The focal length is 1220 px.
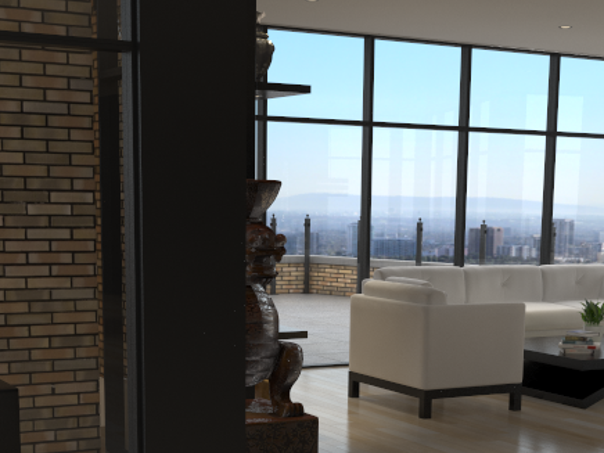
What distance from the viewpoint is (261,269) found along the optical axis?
620 cm

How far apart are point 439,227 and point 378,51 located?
159 centimetres

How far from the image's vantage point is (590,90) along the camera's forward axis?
38.3 feet

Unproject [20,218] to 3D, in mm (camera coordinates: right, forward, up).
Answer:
(-1158, 5165, 27)

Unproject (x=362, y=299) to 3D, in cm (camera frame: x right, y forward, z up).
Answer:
(42, 863, -51)

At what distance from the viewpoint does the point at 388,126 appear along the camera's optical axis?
34.7 feet

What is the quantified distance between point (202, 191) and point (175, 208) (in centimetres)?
15

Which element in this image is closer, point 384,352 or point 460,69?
point 384,352

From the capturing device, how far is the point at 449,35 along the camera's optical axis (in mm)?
10395

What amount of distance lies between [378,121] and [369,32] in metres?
0.73

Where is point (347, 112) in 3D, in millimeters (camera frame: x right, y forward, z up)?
(378, 10461, 923)

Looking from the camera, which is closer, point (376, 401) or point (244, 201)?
point (244, 201)

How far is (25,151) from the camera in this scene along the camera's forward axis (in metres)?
5.17

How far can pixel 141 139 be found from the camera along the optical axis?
5298 mm

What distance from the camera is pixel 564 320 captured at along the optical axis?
10396 mm

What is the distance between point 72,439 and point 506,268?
6.30m

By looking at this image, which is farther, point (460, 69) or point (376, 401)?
point (460, 69)

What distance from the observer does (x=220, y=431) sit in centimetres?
550

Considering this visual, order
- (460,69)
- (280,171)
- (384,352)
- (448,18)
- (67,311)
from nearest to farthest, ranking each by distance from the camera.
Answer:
(67,311), (384,352), (448,18), (280,171), (460,69)

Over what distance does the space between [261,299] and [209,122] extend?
1.18m

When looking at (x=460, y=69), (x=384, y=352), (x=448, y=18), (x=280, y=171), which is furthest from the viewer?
(x=460, y=69)

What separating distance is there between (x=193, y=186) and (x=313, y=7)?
12.9ft

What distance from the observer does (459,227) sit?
11.0 metres
